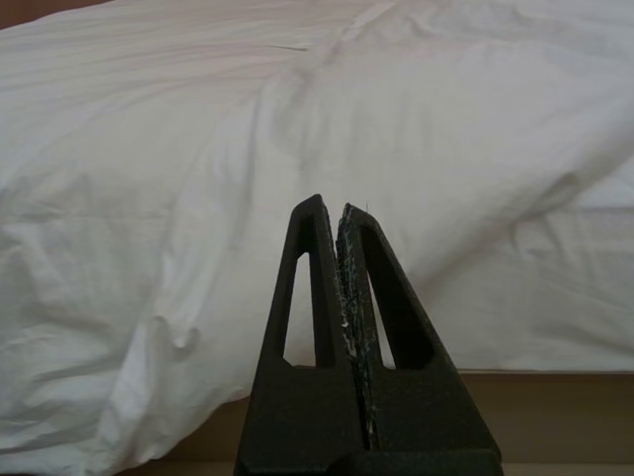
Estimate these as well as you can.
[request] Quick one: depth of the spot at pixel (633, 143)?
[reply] About 0.529 m
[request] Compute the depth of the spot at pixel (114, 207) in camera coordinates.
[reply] About 0.501 m
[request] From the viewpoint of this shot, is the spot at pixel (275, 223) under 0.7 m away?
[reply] Yep
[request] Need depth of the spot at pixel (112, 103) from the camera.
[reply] About 0.571 m
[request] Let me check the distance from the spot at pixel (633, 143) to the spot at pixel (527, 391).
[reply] About 0.335 m
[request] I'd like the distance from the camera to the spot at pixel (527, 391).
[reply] About 0.653 m
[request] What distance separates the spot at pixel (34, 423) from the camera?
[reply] About 0.523 m
